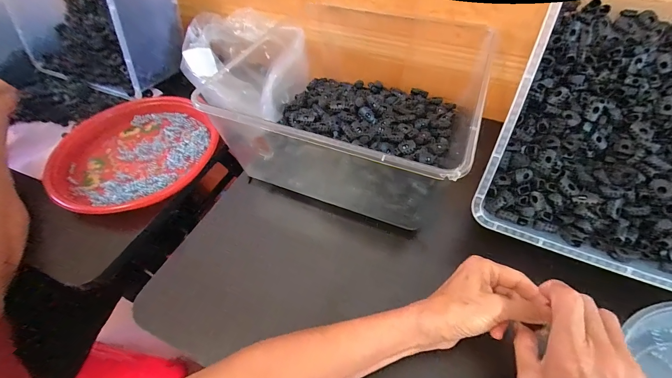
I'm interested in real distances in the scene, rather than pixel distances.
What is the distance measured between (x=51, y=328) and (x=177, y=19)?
0.57 meters

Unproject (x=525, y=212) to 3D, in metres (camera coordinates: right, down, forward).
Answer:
(0.202, 0.025, 0.326)

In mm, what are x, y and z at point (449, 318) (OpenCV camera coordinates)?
(99, 113, 266)

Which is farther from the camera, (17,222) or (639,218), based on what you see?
(17,222)

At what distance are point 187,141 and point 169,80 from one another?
8.76 inches

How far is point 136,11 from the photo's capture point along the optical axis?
1.736 feet

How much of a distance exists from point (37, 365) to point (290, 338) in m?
0.47

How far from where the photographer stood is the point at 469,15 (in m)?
0.46

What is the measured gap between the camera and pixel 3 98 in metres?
0.56

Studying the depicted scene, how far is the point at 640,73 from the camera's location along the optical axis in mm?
347

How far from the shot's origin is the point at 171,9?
61.1cm

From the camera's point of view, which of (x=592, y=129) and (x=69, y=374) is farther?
(x=69, y=374)

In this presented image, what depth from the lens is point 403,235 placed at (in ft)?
1.33

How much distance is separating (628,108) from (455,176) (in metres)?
0.26

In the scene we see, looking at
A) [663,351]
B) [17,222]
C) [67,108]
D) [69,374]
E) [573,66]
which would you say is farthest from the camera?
[67,108]

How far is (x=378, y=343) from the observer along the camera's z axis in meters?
0.27

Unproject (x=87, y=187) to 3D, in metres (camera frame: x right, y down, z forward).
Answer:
(-0.369, -0.002, 0.455)

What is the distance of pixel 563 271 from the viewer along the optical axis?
448 mm

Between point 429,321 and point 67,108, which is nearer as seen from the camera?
point 429,321

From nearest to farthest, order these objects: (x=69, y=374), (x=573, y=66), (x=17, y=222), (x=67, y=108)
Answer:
(x=573, y=66) < (x=17, y=222) < (x=69, y=374) < (x=67, y=108)

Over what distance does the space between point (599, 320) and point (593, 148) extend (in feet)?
0.70

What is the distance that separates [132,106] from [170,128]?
0.271ft

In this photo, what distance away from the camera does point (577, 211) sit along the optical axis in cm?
32.3
